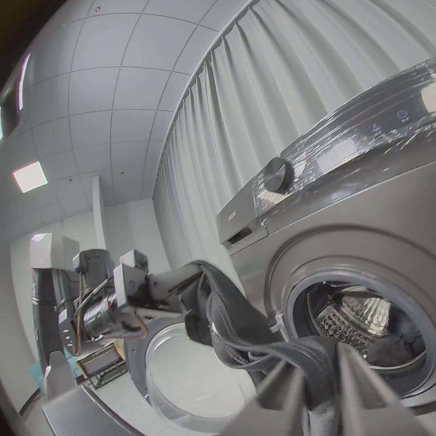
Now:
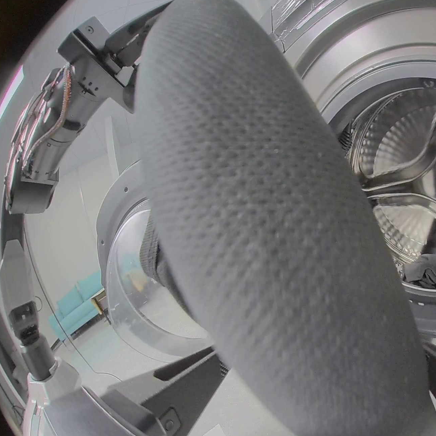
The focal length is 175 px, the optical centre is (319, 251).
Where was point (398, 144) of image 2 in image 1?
hidden
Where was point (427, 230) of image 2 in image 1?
[385, 311]
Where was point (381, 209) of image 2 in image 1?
[348, 298]
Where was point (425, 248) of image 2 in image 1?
[386, 324]
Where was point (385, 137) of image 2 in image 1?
hidden
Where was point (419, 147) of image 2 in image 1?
hidden
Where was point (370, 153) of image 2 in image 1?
hidden
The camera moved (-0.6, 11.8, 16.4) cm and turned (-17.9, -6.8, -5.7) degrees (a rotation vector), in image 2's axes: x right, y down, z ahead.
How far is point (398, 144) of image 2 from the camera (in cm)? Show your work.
In image 1: hidden, so can't triangulate
Estimated depth: about 37.8 cm
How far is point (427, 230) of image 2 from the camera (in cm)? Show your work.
In image 1: (385, 311)
Lens distortion: too large to triangulate
Estimated depth: about 45.5 cm
